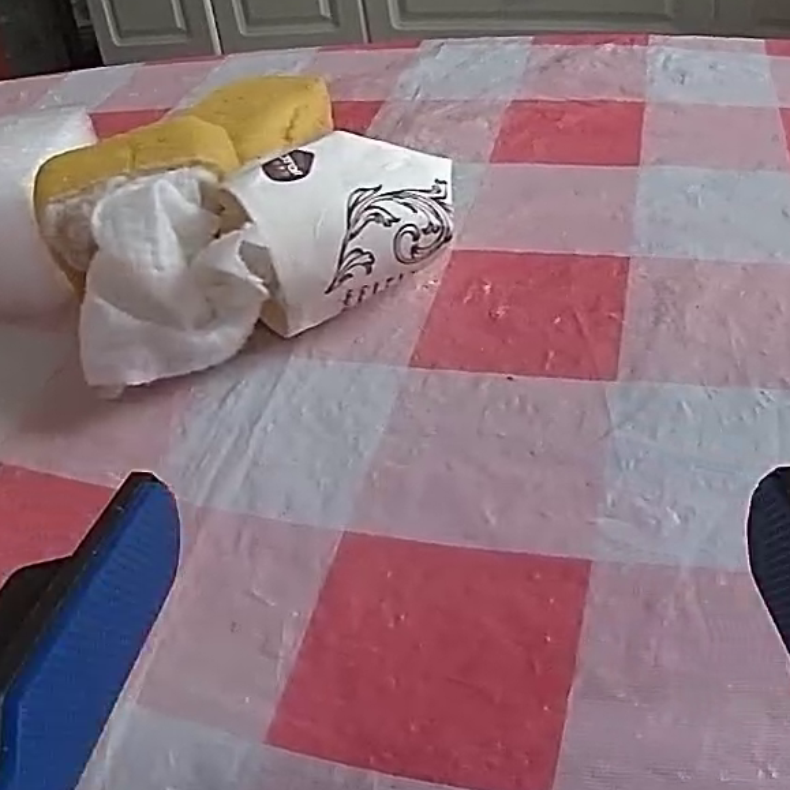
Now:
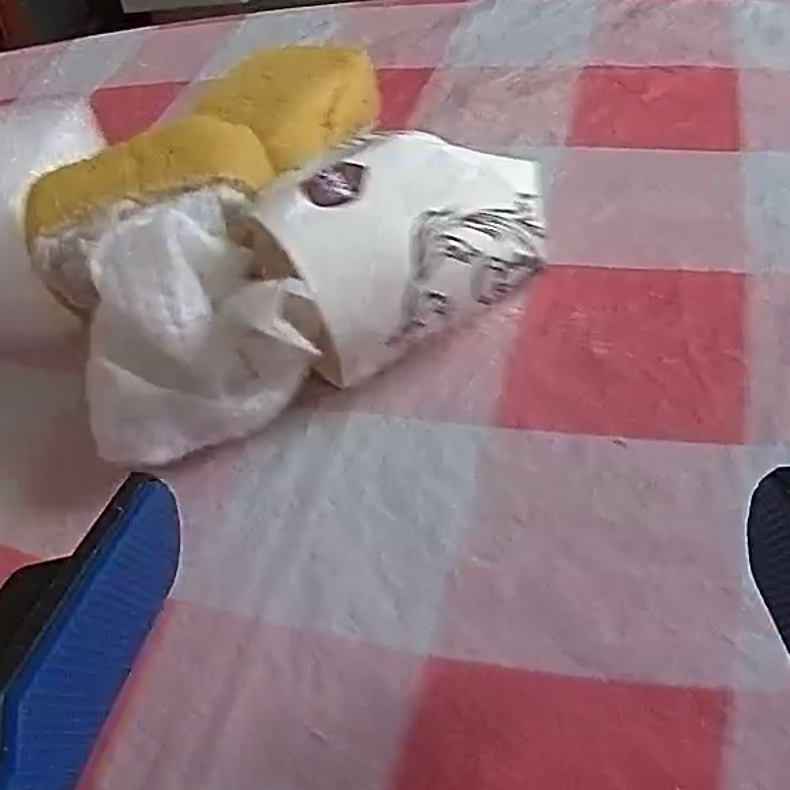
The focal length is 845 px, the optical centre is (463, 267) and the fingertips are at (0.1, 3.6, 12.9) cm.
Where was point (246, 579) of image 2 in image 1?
[200, 478]
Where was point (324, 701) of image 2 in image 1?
[256, 568]
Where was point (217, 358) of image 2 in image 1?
[187, 302]
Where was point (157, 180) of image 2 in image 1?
[147, 162]
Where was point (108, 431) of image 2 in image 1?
[95, 358]
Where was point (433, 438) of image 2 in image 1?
[361, 376]
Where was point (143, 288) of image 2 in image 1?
[133, 238]
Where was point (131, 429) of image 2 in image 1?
[114, 354]
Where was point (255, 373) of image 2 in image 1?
[217, 314]
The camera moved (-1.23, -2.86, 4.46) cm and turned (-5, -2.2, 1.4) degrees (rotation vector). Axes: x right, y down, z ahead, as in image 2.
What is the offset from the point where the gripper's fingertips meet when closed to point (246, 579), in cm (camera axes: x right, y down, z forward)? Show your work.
Match in image 1: (200, 478)
Lens distortion: noticeable, but triangulation still works here
Corrected for the turn = (200, 478) rotated by (5, 2.2, -1.4) degrees = (244, 405)
Disparity in y = 405 − 579 = -174 px
Pixels from centre = 405 − 267 = 138 px
Depth = (focal length × move down − pixels from centre × move ahead) / disparity = (845 × (-2.86) − 138 × 4.46) / (-174) = (-2416.7 − 615.48) / (-174) = -3032.18 / (-174) = 17.4 cm
Right of the camera ≈ -4.9 cm
Down from the camera ≈ 6.9 cm
From the fingertips = (right, down, depth) − fingertips = (-4.9, 6.9, 17.4) − (0.1, 3.6, 12.9) = (-5.0, 3.3, 4.5) cm
Between the fingers? no
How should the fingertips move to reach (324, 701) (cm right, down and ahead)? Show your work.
Match in image 1: (256, 568)
Lens distortion: too large to triangulate
Estimated depth ≈ 14.4 cm
Right of the camera ≈ -2.7 cm
Down from the camera ≈ 8.3 cm
From the fingertips = (right, down, depth) − fingertips = (-2.7, 8.3, 14.4) − (0.1, 3.6, 12.9) = (-2.8, 4.7, 1.5) cm
Between the fingers? no
